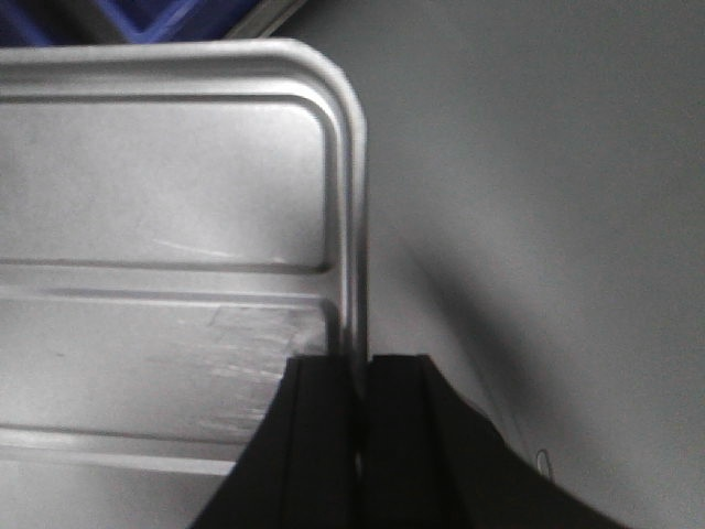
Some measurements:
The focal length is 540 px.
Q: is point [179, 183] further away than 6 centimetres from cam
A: Yep
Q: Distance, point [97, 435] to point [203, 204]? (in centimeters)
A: Around 6.6 centimetres
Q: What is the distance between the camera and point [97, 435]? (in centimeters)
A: Around 13.7 centimetres
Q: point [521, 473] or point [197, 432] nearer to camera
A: Point [521, 473]
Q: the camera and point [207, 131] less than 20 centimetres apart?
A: Yep
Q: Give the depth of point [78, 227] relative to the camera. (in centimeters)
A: Around 12.9 centimetres
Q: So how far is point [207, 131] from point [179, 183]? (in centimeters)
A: Around 1.4 centimetres
